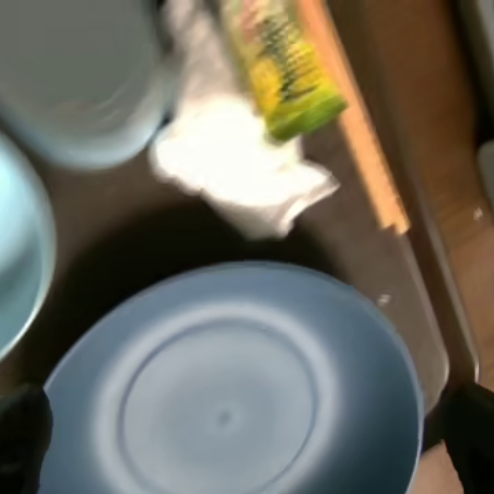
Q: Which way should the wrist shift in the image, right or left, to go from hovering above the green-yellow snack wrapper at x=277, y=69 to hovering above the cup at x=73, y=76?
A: Left
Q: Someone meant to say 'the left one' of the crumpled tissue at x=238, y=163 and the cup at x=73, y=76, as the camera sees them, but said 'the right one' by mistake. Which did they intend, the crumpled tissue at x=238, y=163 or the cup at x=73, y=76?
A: The cup
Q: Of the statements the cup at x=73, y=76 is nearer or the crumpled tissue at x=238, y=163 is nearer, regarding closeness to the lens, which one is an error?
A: The crumpled tissue is nearer
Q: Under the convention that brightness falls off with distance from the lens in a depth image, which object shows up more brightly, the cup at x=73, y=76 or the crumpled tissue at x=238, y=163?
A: The cup
